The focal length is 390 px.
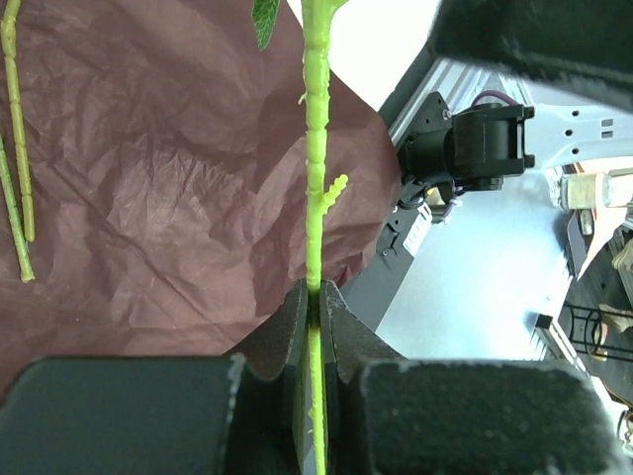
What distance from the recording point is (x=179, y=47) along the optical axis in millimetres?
322

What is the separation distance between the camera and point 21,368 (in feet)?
0.88

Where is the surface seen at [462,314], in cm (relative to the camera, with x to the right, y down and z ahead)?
(21.7, 10.7, 58.6)

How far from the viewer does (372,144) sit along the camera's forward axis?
0.41 meters

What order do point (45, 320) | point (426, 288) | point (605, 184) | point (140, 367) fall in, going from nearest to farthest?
point (140, 367)
point (45, 320)
point (426, 288)
point (605, 184)

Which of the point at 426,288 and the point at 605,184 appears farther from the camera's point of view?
the point at 605,184

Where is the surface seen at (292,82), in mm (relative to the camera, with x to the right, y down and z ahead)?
(-27, -160, 385)

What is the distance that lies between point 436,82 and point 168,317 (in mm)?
454

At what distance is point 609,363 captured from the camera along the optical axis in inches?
126.72

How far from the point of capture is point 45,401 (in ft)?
0.10

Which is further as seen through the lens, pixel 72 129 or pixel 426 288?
pixel 426 288

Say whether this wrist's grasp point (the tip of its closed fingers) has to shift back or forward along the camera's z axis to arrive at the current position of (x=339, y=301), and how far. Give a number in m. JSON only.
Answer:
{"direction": "back", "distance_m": 0.030}

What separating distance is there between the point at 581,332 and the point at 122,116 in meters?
3.43

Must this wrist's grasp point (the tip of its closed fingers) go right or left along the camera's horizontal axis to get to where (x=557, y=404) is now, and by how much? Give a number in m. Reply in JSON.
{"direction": "right", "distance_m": 0.021}

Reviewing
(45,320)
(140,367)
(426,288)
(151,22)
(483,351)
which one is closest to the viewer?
(140,367)

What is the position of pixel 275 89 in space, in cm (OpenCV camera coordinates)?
(-4.2, -15.0, 37.6)

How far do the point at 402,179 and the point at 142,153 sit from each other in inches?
11.80

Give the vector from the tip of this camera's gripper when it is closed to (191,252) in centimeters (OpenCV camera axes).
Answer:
(-10.9, -0.9, 18.5)

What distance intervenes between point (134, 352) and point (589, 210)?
0.90 metres

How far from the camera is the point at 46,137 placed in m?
0.27

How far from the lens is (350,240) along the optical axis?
395mm

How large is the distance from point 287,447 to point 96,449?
0.04m

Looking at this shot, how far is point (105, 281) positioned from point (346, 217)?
22.3cm

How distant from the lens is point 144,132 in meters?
0.31

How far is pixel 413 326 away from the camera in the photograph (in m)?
0.52

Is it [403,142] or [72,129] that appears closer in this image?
[72,129]

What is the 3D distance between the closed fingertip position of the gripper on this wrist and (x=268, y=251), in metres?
0.23
